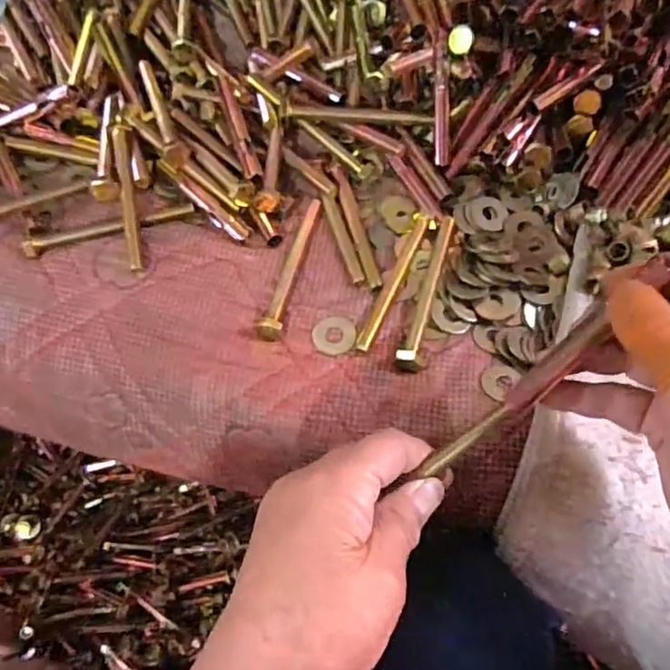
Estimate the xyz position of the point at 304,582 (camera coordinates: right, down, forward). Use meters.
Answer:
(-0.010, 0.085, 0.197)

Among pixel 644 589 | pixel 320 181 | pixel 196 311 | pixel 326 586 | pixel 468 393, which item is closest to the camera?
pixel 326 586

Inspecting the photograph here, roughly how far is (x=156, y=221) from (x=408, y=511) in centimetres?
24.7

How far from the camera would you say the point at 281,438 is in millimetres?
307

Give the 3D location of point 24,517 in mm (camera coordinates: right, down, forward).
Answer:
(-338, 199, 624)

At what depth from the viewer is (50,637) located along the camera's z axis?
1.925 feet

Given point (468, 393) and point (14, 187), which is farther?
point (14, 187)

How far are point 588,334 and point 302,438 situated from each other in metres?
0.15

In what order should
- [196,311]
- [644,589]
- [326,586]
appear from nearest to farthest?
[326,586] < [644,589] < [196,311]

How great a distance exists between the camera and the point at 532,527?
0.27 m

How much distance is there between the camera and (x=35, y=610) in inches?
23.28

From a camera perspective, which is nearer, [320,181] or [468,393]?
[468,393]

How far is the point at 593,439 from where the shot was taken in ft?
0.93

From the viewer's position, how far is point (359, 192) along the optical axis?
39.5 cm

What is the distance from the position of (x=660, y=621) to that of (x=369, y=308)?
0.682 feet

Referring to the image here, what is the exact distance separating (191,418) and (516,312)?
0.20 m

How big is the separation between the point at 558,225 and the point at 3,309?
0.34 m

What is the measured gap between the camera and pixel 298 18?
42.4 centimetres

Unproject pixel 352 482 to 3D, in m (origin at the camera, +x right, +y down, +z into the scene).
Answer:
(0.007, 0.057, 0.220)

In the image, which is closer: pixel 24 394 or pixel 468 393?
pixel 468 393

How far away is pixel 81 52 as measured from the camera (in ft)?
1.33

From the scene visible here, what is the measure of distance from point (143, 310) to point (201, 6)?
0.28 metres

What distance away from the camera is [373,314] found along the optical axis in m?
0.33
